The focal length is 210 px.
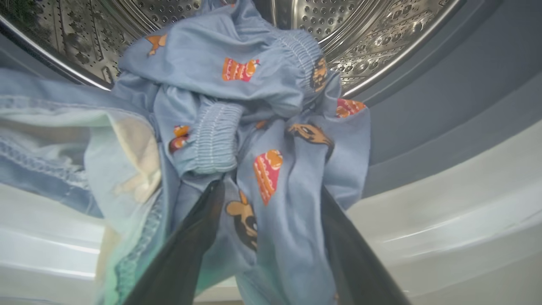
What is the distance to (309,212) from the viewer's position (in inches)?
3.31

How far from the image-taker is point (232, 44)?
0.375 feet

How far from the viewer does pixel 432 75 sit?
0.363 feet

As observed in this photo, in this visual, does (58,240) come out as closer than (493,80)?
No

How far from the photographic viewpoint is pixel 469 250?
0.127 m

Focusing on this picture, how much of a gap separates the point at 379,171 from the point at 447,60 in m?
0.069

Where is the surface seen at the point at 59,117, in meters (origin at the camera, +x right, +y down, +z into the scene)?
(-0.087, -0.014, 0.082)

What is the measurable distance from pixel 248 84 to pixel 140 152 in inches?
2.45

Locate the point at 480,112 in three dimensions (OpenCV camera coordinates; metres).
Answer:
(0.088, -0.017, 0.083)

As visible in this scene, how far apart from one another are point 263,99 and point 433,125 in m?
0.085

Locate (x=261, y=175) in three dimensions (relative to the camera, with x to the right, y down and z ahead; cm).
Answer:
(-0.4, 1.1, 9.6)

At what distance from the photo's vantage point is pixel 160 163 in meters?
0.100

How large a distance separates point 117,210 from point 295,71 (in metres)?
0.110

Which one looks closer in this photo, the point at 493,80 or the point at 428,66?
the point at 493,80

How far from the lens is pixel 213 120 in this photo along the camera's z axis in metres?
0.101

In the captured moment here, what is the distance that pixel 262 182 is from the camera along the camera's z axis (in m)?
0.096

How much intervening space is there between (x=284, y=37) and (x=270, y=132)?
58 mm

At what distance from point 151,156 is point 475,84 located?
15.3 cm

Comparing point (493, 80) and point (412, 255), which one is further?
point (412, 255)

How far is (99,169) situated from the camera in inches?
3.94

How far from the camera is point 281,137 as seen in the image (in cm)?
10.5
